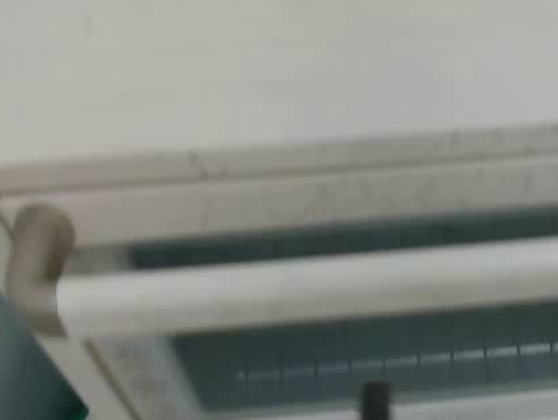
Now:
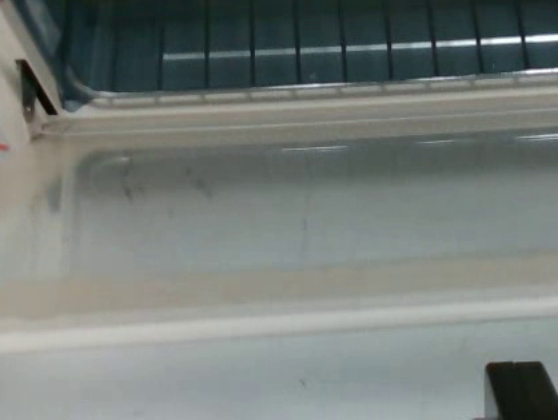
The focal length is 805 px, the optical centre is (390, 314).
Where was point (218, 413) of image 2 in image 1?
out of view
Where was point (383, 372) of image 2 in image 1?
out of view
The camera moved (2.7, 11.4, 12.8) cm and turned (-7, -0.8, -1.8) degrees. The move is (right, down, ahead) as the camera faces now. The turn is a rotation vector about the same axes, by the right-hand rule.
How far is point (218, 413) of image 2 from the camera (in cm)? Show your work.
Same point in image 1: out of view, so can't triangulate
Depth by eye ≈ 38.0 cm
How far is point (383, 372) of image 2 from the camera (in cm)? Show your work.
Same point in image 1: out of view, so can't triangulate
Depth by eye ≈ 38.9 cm
